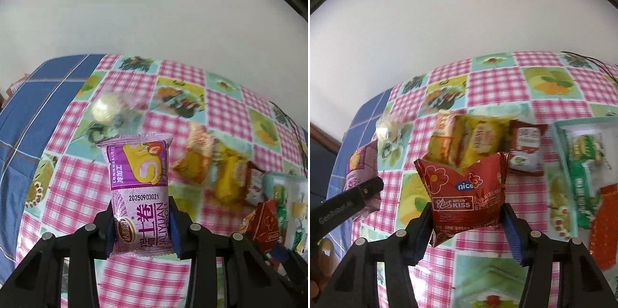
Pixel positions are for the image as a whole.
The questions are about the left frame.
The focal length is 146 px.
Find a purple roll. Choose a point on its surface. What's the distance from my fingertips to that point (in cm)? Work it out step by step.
Where the fingertips would meet: at (141, 200), depth ≈ 13.1 cm
Purple roll: at (140, 189), depth ≈ 9.3 cm
Forward = object depth - fingertip depth = 9.3 - 13.1 = -3.8 cm
Right of the fingertips ≈ 0.0 cm
Down from the fingertips ≈ -1.7 cm
Distance = sqrt(forward^2 + right^2 + down^2) = sqrt((-3.8)^2 + 0.0^2 + (-1.7)^2) = 4.2 cm
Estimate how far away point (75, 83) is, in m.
0.304
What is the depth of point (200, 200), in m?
0.210
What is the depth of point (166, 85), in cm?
29.5
